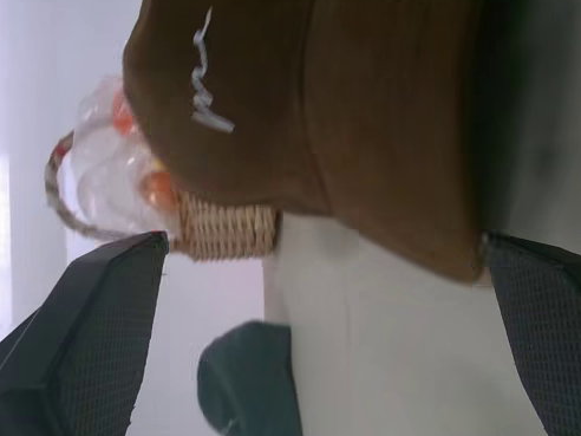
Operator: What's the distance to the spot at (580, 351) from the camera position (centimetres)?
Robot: 7.3
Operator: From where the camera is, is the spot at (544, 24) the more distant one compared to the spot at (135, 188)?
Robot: No.
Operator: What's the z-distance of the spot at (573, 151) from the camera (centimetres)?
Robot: 11.5
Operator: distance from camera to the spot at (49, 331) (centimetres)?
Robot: 6.3
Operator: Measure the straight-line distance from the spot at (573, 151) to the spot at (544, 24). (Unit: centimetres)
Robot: 3.5
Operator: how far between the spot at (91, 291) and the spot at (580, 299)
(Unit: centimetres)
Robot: 7.5
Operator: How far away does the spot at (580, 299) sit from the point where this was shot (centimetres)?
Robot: 7.2
